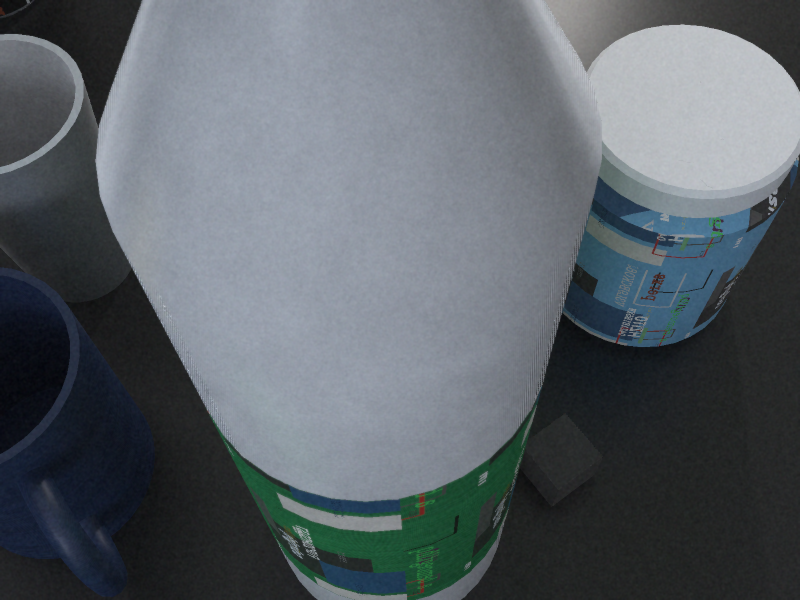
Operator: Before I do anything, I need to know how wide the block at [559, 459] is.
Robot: 27 millimeters
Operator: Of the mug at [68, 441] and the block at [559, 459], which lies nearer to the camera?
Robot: the mug
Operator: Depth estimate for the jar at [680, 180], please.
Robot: 306 millimeters
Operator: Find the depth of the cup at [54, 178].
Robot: 336 millimeters
